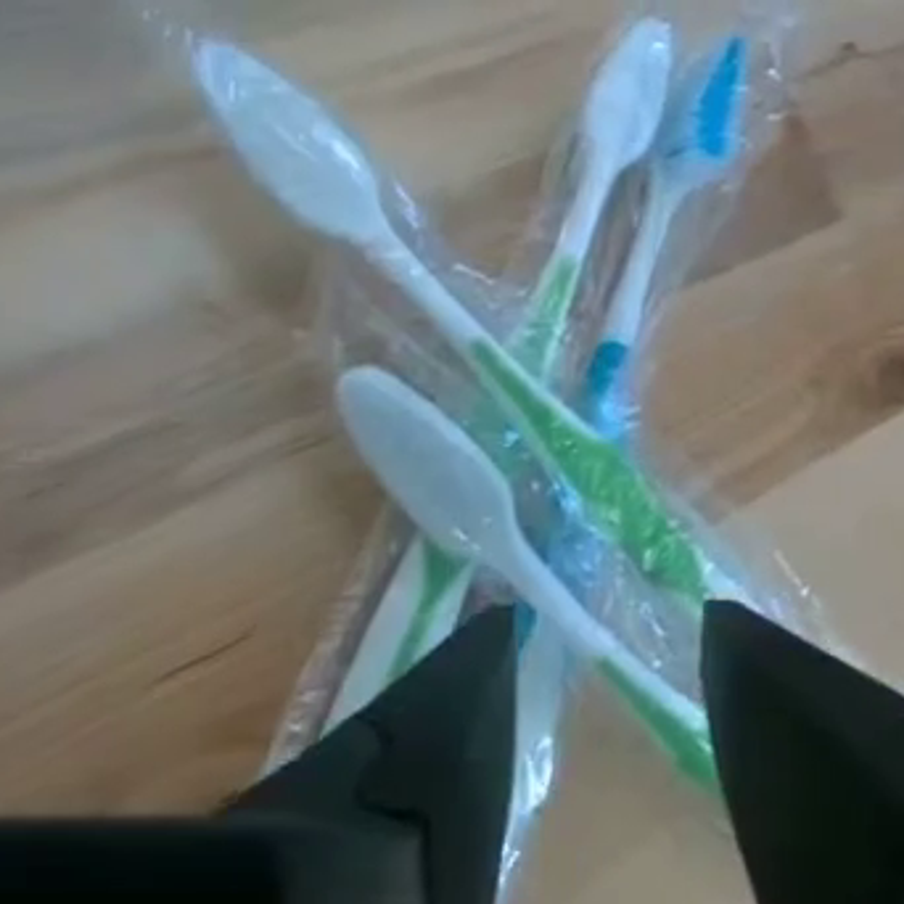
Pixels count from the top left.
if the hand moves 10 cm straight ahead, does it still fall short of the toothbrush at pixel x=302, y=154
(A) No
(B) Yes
(A)
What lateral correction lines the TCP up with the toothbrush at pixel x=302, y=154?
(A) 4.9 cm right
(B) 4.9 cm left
(B)
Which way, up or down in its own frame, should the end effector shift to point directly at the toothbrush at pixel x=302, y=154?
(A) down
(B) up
(B)
